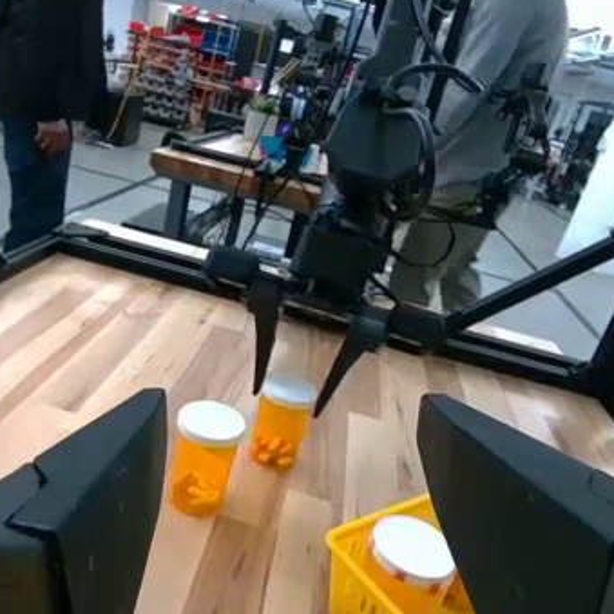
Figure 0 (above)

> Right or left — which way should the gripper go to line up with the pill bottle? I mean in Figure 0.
Left
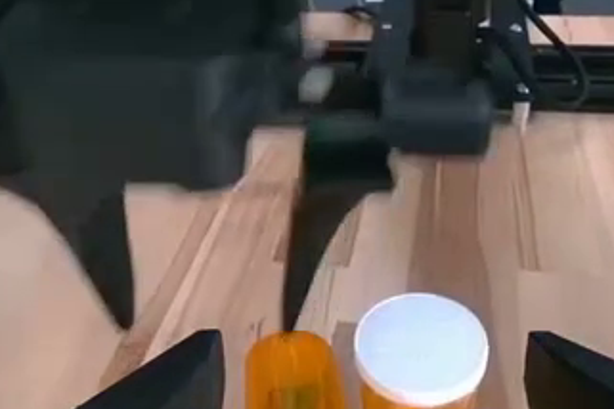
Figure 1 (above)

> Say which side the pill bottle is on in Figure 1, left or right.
Right
